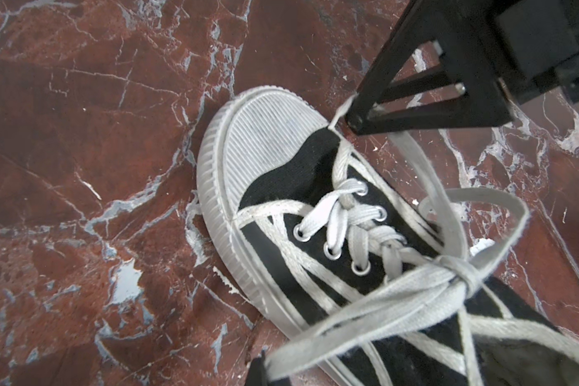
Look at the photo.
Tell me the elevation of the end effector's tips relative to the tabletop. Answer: 0.060 metres
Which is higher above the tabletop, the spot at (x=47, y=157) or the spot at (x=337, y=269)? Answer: the spot at (x=337, y=269)
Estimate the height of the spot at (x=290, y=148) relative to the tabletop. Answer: 0.038 metres
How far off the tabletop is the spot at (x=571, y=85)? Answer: 0.106 metres
